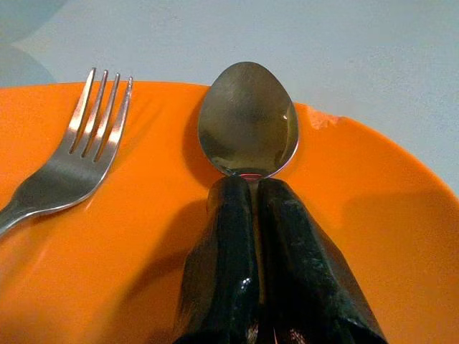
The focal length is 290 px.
* **breadth of the spoon located at column 248, row 118:** 45 millimetres
* **lens-to-spoon located at column 248, row 118 distance:** 116 millimetres
